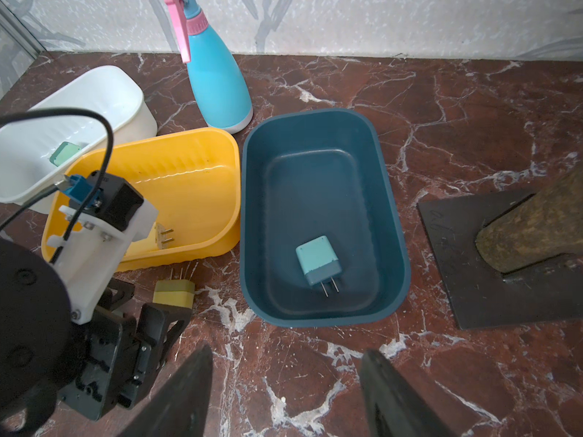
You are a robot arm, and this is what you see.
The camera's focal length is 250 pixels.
gap between jaw tips and the dark blue bin seen at [315, 182] in centimeters? Number only.
27.7
Approach-axis distance from fingertips to the yellow bin seen at [182, 169], please. Use centimeters. Number only.
31.1
How far ahead along the tool axis is the teal blue plug from the TCP in centimeters? Number only.
17.0
Horizontal alignment with the teal blue plug requires moving which way, left or right?
right
am i left of the yellow bin seen at [182, 169]
Return a boolean.
false
